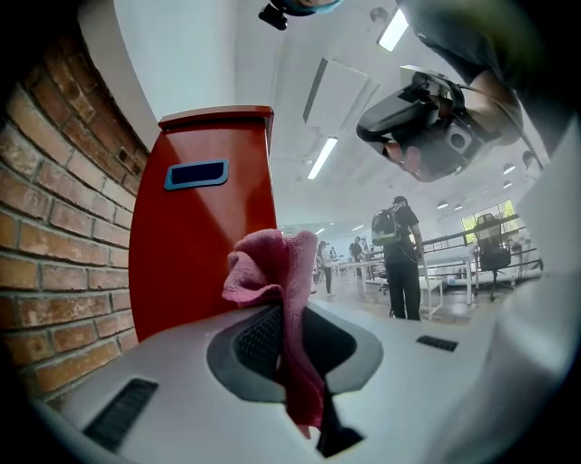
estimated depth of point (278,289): 9.5 centimeters
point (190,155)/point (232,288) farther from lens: point (190,155)
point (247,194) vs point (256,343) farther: point (247,194)
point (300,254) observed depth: 10.0 centimeters
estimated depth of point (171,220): 11.6 centimeters
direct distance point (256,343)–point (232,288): 4.5 centimeters
